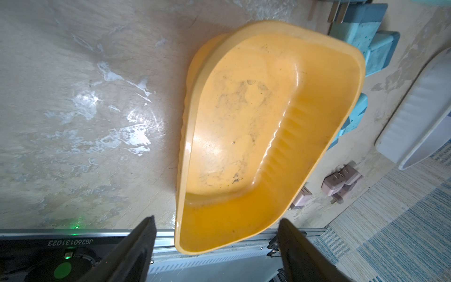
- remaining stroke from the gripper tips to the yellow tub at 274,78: 12.5 cm
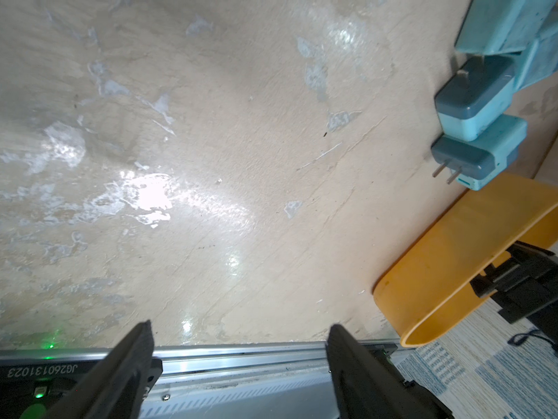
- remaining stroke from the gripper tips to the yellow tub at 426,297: 14.7 cm
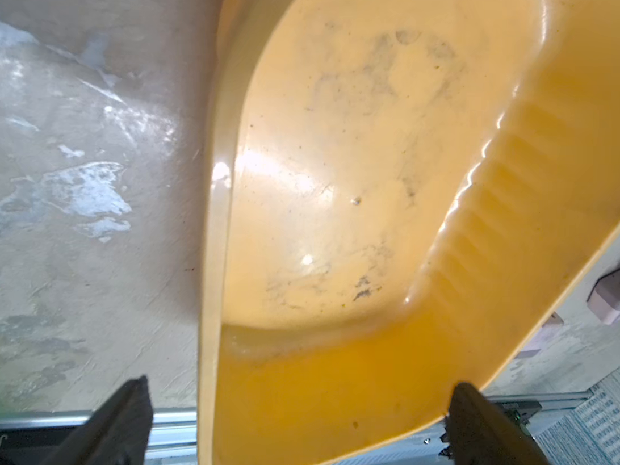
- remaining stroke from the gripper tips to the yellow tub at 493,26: 10.0 cm
